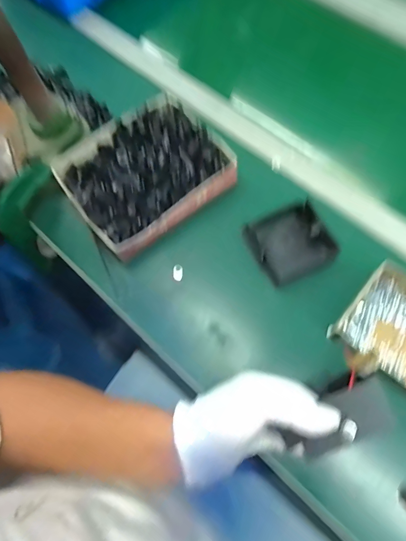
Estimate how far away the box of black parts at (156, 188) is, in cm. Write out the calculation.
Edges: (90, 227), (217, 136)
Physical span ≈ 21.6 cm
Span in the image = √((217 − 90)² + (227 − 136)²) = 156 px
Focal length ≈ 350 px
Depth = focal length × physical span / span in the image = 350 × 21.6 / 156 = 48.5 cm
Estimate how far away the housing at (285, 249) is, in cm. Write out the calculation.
Edges: (255, 260), (326, 228)
Physical span ≈ 9.8 cm
Span in the image = √((326 − 255)² + (260 − 228)²) = 78 px
Depth = focal length × physical span / span in the image = 350 × 9.8 / 78 = 44.0 cm
